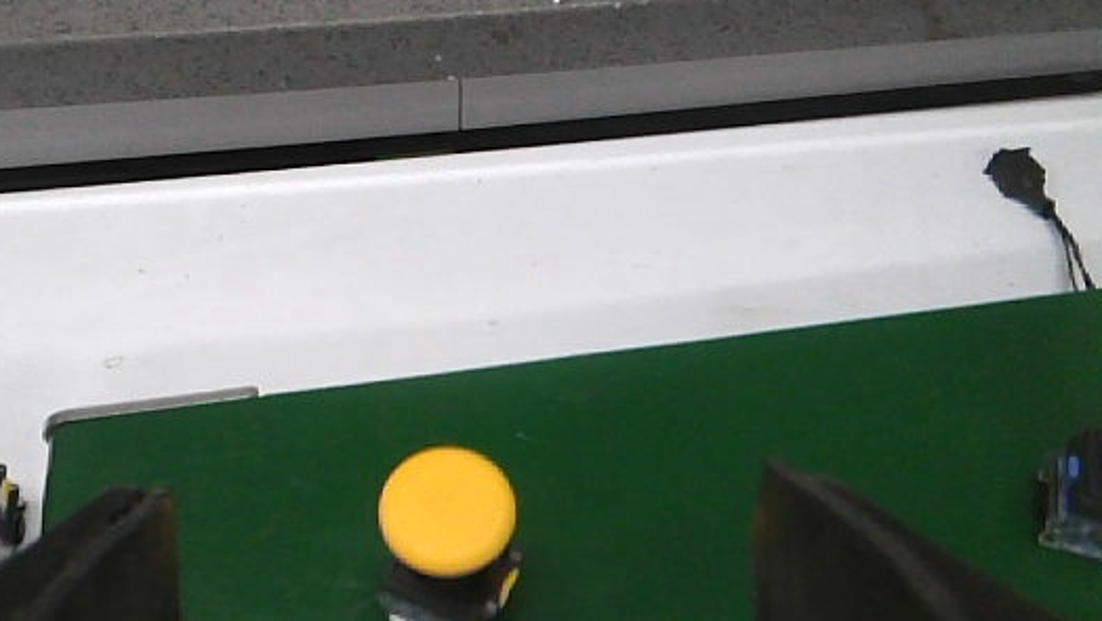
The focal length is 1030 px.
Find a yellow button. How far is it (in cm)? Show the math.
Location: (446, 502)
Edges: (379, 512), (514, 512)
Size in pixels = 514 − 379 = 135 px
Physical size ≈ 4.0 cm
Distance from the camera = focal length × physical size ÷ size in pixels = 1030 × 4.0 ÷ 135 = 30.5 cm
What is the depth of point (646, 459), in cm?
37.8
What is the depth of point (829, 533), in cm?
9.7
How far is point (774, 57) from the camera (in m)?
0.55
